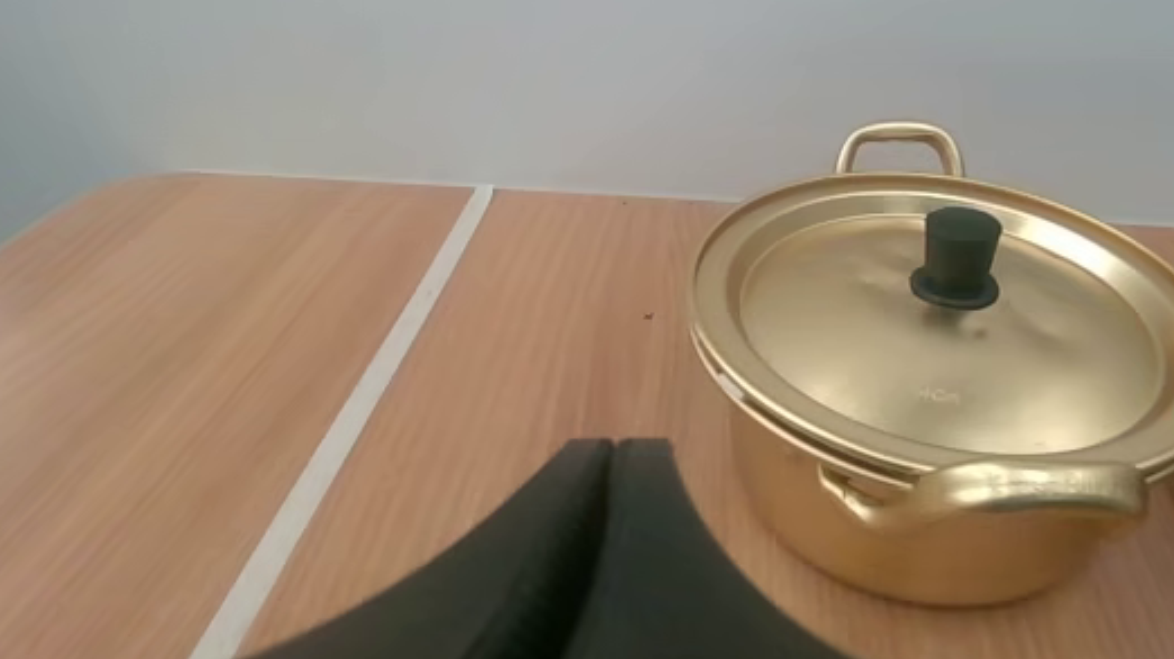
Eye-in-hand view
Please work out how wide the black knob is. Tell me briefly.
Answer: Best guess: 2 cm.
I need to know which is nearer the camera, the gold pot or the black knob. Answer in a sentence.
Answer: That would be the gold pot.
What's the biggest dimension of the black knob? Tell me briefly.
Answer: About 3 cm.
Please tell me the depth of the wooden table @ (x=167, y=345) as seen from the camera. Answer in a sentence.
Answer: It's about 37 cm away.
